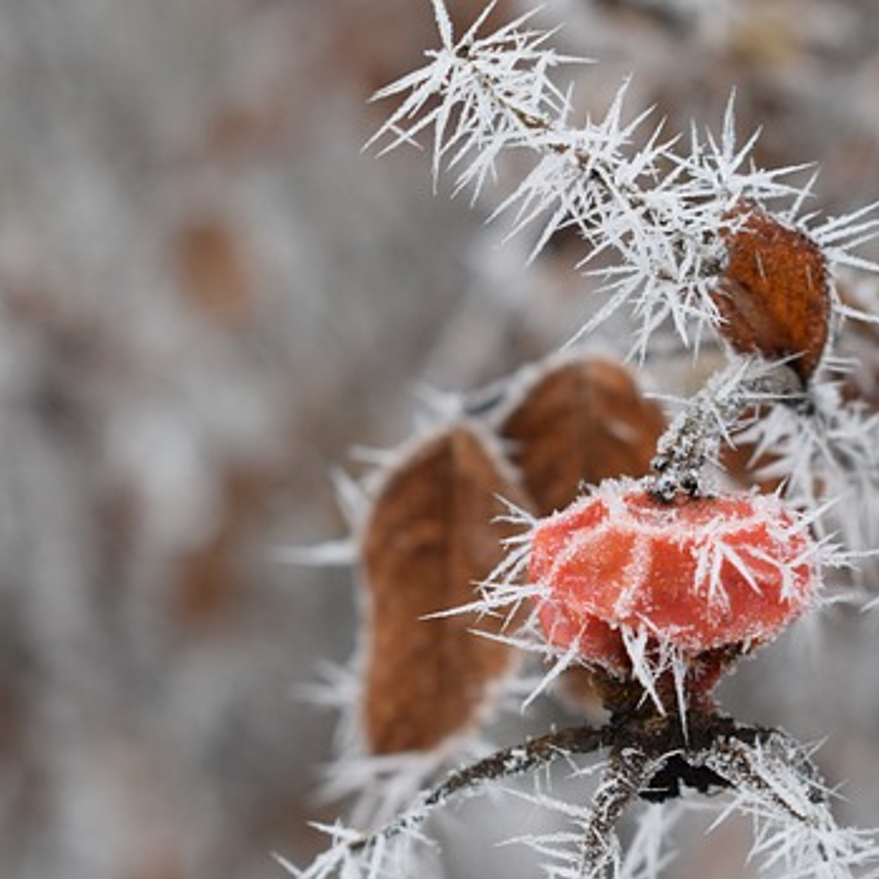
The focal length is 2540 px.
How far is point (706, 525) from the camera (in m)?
0.17
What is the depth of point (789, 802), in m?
0.16
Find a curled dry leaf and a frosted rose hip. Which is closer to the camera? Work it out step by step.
Curled dry leaf: at (426, 583), depth ≈ 21.7 cm
Frosted rose hip: at (668, 572), depth ≈ 16.7 cm
Compare the depths: 16.7 < 21.7
Closer to the camera: frosted rose hip
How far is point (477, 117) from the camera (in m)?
0.17
